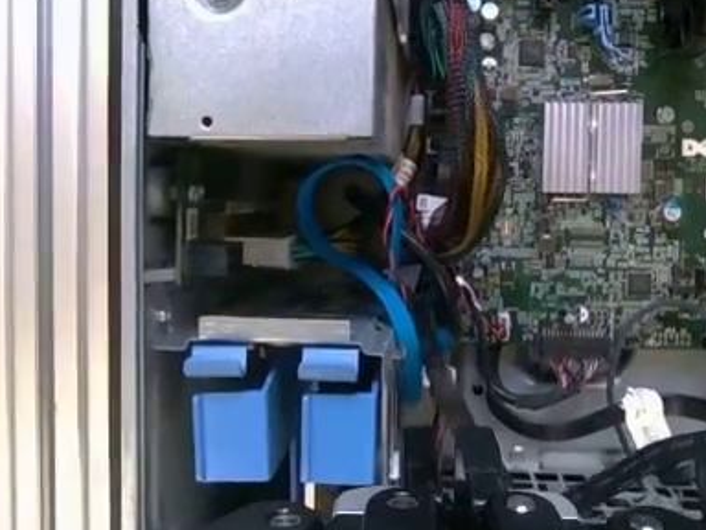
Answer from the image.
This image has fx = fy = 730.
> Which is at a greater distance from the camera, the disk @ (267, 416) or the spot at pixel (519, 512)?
disk @ (267, 416)
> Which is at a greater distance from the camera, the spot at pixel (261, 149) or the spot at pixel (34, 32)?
spot at pixel (34, 32)
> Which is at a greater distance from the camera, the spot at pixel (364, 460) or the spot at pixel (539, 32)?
spot at pixel (539, 32)
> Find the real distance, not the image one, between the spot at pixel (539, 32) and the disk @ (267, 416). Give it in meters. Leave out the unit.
0.214
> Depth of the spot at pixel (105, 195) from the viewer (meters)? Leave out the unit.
0.375
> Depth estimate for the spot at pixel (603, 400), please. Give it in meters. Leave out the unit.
0.343
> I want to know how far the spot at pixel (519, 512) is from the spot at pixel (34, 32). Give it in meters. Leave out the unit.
0.356
